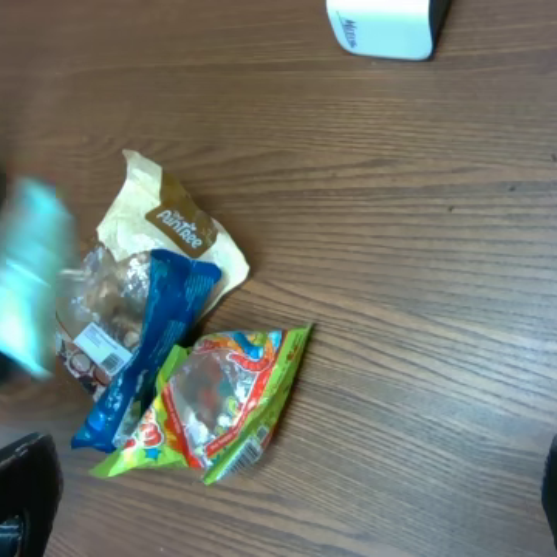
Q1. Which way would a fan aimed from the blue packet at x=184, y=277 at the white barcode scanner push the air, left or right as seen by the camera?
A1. right

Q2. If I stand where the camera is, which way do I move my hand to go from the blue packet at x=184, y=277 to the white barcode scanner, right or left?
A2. right

